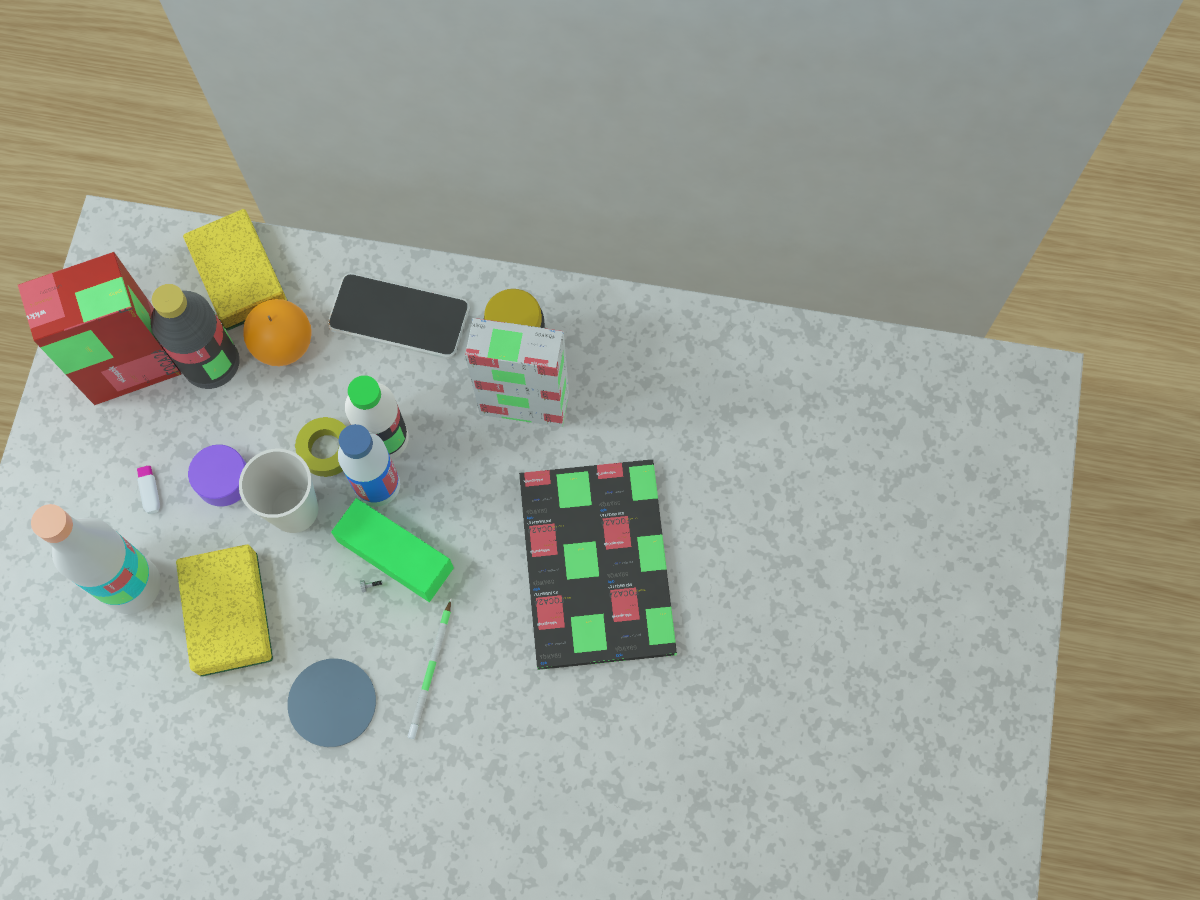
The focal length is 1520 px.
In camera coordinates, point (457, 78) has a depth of 1.8 m.
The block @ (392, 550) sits 1.5 m from the camera.
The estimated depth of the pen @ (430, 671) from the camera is 1.5 m.
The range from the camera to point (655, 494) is 1.5 m.
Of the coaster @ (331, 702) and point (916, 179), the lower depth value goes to the coaster @ (331, 702).
